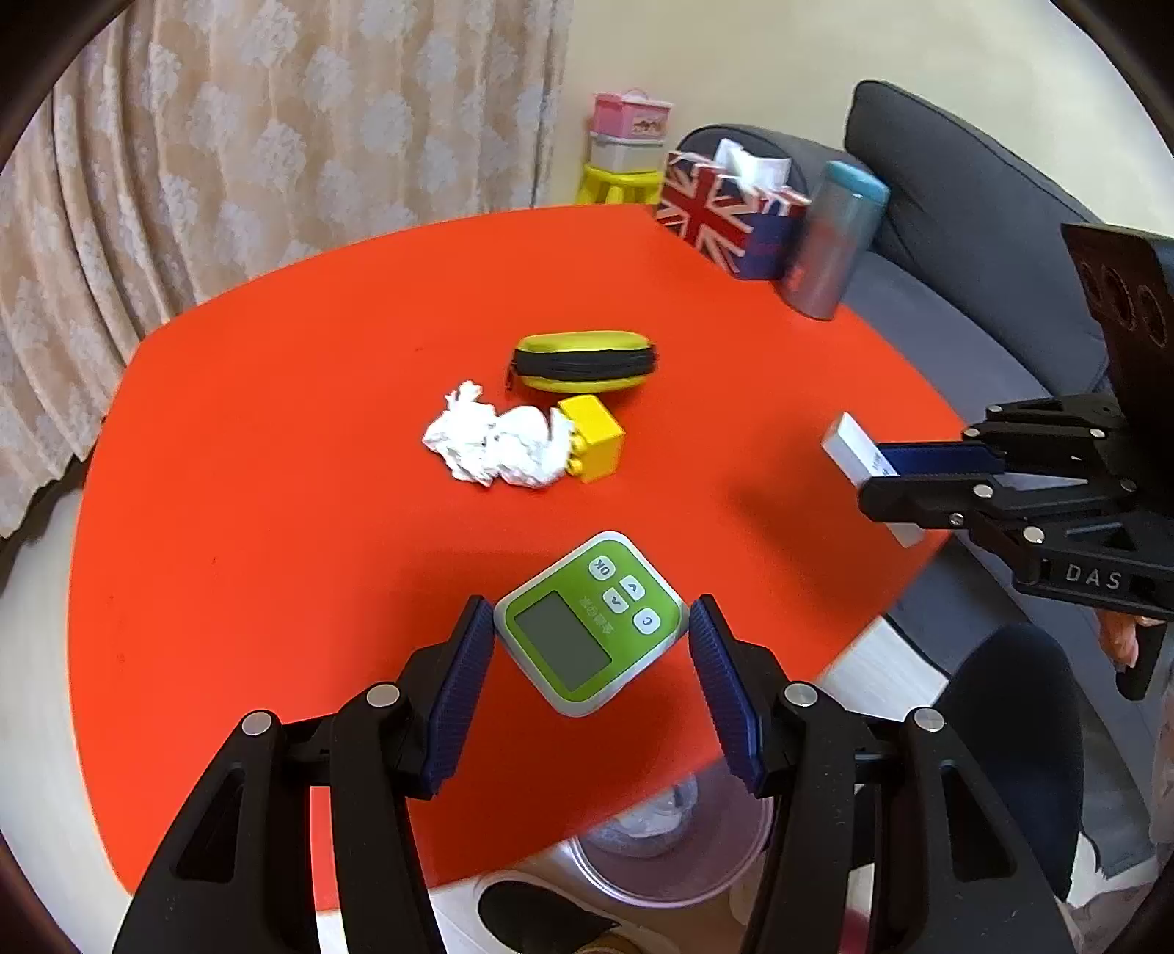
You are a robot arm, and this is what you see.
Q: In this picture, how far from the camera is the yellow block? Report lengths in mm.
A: 212 mm
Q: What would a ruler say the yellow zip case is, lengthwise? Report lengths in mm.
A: 79 mm
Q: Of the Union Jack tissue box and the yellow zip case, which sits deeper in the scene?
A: the Union Jack tissue box
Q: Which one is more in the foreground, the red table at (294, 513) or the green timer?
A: the green timer
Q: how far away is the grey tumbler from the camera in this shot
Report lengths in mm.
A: 318 mm
